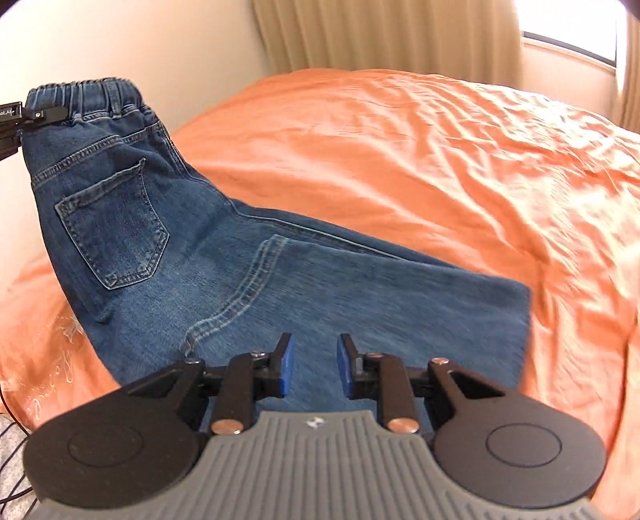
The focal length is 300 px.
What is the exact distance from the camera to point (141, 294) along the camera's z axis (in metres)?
0.295

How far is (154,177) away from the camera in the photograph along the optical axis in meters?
0.341

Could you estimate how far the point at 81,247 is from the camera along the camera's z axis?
264 mm

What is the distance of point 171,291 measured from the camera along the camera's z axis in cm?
30.3

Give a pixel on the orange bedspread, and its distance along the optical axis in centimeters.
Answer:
[439, 167], 37.7 centimeters

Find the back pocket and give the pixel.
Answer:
(115, 236)

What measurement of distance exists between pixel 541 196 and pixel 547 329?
208 mm

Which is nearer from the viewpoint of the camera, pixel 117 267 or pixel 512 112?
pixel 117 267

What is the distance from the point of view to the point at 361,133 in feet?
1.606

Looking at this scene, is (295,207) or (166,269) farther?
(295,207)

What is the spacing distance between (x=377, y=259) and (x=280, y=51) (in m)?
1.675

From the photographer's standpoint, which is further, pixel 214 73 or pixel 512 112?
pixel 214 73

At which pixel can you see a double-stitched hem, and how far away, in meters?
[244, 288], 0.303 meters

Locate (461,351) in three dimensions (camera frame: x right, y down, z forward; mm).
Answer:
(118, 69, 217)

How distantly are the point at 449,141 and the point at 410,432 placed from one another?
490 mm

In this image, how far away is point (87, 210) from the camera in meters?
0.266

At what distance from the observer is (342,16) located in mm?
1087

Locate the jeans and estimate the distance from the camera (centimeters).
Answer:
(223, 257), 33.9 centimeters

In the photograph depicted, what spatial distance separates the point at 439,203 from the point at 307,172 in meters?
0.190

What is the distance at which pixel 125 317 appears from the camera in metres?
0.266

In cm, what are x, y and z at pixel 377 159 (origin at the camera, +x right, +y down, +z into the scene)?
(8.7, -15.8, 40.7)
